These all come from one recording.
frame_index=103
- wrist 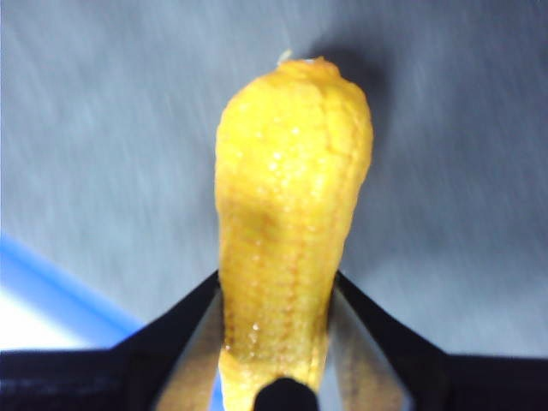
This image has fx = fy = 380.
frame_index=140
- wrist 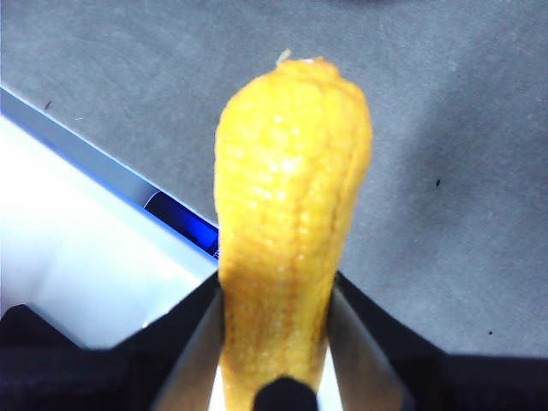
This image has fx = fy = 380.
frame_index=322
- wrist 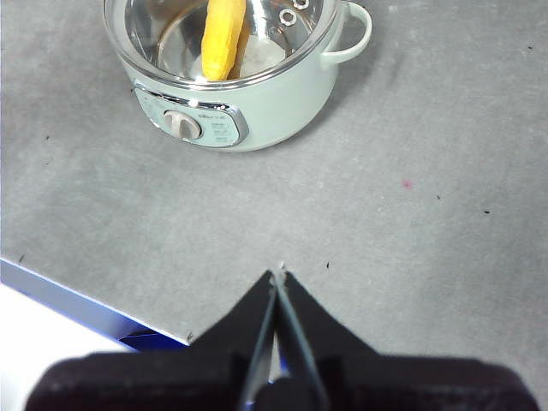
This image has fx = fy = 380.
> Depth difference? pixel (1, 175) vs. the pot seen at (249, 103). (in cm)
11.4 centimetres behind.
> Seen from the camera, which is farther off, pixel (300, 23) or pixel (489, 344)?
The more distant is pixel (300, 23).
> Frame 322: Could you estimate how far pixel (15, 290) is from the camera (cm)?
Pixel (15, 290) sits about 43.1 centimetres away.
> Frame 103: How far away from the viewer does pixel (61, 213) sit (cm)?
The depth is 15.0 centimetres.
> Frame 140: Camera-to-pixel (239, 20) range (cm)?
It's roughly 33.7 centimetres from the lens.
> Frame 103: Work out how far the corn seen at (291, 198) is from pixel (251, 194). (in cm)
approx 1.0 centimetres
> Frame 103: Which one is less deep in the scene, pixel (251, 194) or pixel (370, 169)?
Pixel (251, 194), I think.
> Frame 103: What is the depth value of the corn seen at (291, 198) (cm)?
It's roughly 9.4 centimetres from the lens.
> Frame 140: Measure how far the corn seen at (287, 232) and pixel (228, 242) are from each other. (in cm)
My estimate is 1.8 centimetres.
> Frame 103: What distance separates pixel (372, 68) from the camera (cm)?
Its depth is about 12.3 centimetres.
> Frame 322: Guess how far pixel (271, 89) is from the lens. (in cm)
It's about 36.4 centimetres away.
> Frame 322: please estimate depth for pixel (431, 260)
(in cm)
The camera is 41.3 centimetres from pixel (431, 260).
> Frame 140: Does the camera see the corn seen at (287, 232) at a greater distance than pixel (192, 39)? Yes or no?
no
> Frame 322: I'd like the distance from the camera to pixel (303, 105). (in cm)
I'd estimate 41.5 centimetres.
